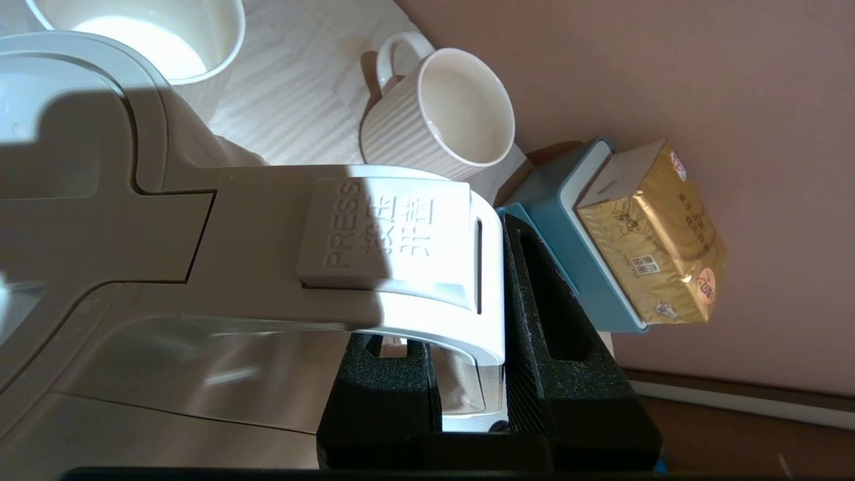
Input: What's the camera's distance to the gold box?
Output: roughly 34.1 centimeters
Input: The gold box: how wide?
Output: roughly 9.8 centimeters
